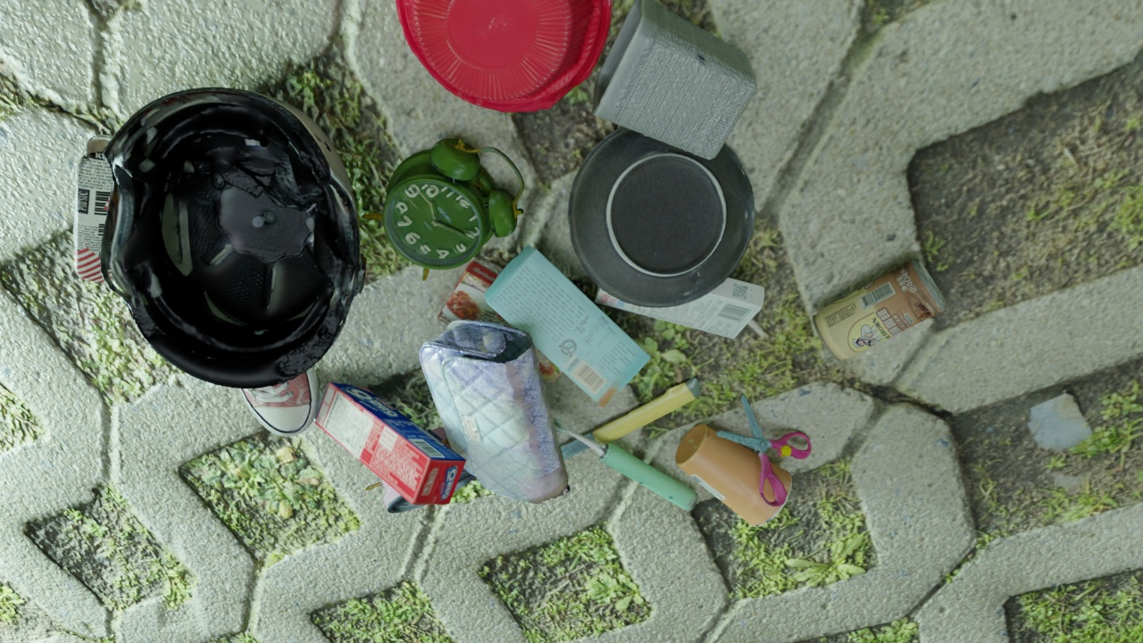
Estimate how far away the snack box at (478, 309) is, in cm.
90.3
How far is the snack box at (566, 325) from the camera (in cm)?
85.6
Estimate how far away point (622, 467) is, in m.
0.979
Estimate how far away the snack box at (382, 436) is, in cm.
91.9
